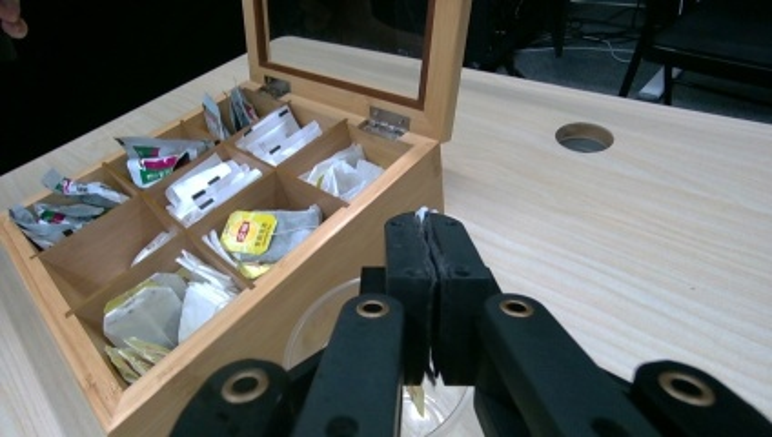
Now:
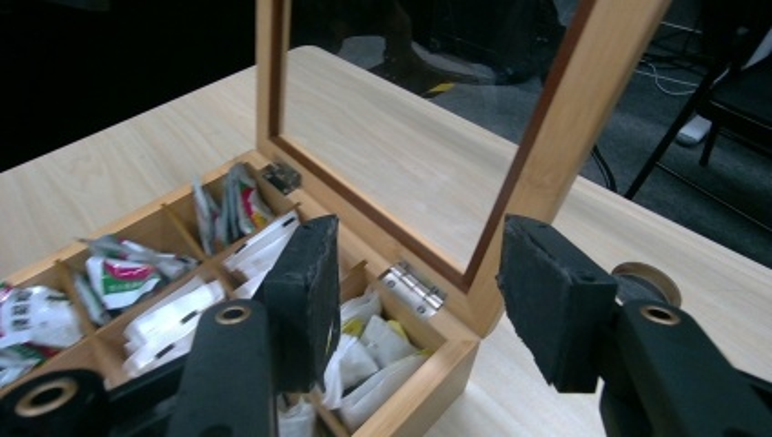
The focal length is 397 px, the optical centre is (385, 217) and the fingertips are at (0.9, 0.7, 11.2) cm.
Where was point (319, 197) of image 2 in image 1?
[305, 92]
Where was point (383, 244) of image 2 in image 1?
[358, 104]
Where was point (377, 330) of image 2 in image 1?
[363, 166]
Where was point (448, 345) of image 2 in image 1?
[415, 147]
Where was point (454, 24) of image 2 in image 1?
out of view
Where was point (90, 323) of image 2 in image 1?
[135, 189]
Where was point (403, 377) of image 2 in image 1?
[382, 173]
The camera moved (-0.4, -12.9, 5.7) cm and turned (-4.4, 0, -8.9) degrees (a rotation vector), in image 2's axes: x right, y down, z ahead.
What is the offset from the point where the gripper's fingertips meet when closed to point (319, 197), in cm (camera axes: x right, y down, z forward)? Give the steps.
Same point in image 1: (305, 92)
Lens distortion: small
With the camera's turn undone = (305, 92) rotated by (4.4, 0, 8.9) degrees = (326, 46)
Shift in y = 46 - 197 = -151 px
Pixels from centre = 46 - 217 = -171 px
Depth = (focal length * move down - pixels from centre * move ahead) / shift = (397 * (-12.9) - (-171) * 5.7) / (-151) = (-5121.3 - (-974.7)) / (-151) = -4146.6 / (-151) = 27.5 cm
Right of the camera = (x - centre x) * depth / focal length = (319 - 385) * 27.5 / 397 = -4.6 cm
Down from the camera = (y - centre y) * depth / focal length = (197 - 217) * 27.5 / 397 = -1.4 cm
From the fingertips = (right, down, depth) - fingertips = (-4.6, -1.4, 27.5) - (0.9, 0.7, 11.2) = (-5.5, -2.1, 16.3) cm
Is that point where the fingertips would close? no
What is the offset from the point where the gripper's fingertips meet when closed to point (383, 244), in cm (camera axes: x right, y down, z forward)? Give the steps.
Same point in image 1: (358, 104)
Lens distortion: small
With the camera's turn undone = (358, 104) rotated by (4.4, 0, 8.9) degrees = (378, 67)
Shift in y = 67 - 244 = -177 px
Pixels from centre = 67 - 217 = -150 px
Depth = (focal length * move down - pixels from centre * move ahead) / shift = (397 * (-12.9) - (-150) * 5.7) / (-177) = (-5121.3 - (-855)) / (-177) = -4266.3 / (-177) = 24.1 cm
Right of the camera = (x - centre x) * depth / focal length = (383 - 385) * 24.1 / 397 = -0.1 cm
Down from the camera = (y - centre y) * depth / focal length = (244 - 217) * 24.1 / 397 = 1.6 cm
From the fingertips = (right, down, depth) - fingertips = (-0.1, 1.6, 24.1) - (0.9, 0.7, 11.2) = (-1.0, 0.9, 12.9) cm
Is that point where the fingertips would close? no
